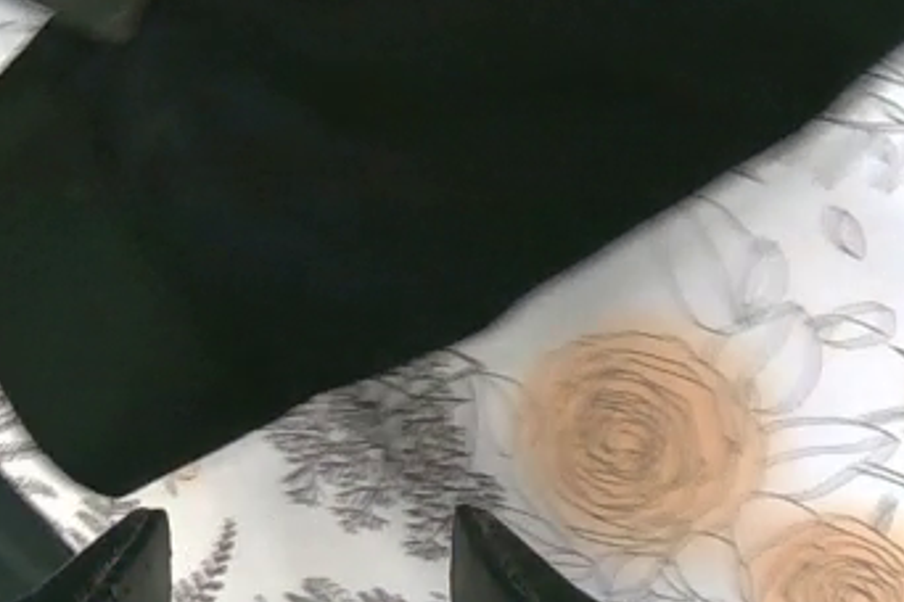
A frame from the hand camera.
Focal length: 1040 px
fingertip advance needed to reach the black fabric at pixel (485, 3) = 7 centimeters
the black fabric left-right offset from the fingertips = Right: 3 centimeters
